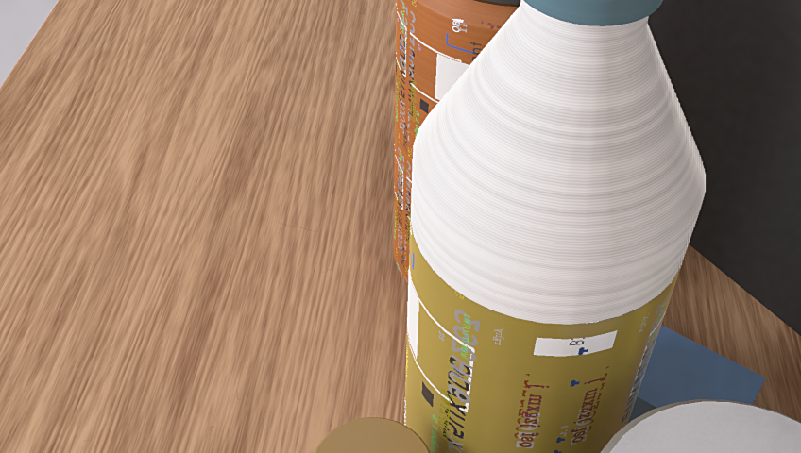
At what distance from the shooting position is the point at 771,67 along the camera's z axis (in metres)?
0.32

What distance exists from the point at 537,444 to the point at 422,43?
0.12 meters

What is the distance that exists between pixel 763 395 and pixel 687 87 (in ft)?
0.39

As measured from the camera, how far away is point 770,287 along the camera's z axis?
0.36 meters

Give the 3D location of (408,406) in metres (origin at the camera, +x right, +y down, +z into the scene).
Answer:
(0.002, 0.054, 0.277)

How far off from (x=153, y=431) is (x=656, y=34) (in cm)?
23.8

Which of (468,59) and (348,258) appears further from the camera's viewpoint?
(348,258)

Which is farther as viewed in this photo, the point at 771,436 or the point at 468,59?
the point at 468,59

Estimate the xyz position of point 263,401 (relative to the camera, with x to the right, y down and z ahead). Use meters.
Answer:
(-0.049, 0.063, 0.329)

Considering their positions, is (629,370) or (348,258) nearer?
(629,370)

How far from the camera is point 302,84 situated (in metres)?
0.46

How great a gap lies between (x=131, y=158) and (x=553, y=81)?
0.929ft

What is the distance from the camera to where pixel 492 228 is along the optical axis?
19.6 centimetres

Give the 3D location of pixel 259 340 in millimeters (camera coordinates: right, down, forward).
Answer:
(-54, 43, 349)

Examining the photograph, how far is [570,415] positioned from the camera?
234 millimetres

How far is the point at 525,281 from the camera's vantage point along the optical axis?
0.20m

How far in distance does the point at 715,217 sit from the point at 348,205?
153mm

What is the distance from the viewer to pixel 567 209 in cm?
19.0

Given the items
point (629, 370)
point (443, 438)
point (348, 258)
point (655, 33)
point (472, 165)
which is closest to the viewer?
point (472, 165)

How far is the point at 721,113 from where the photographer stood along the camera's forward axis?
0.34 m

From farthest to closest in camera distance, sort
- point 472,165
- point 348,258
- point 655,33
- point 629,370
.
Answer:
point 348,258 > point 655,33 > point 629,370 > point 472,165

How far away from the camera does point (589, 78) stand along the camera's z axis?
0.18m

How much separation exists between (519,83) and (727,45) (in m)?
0.17
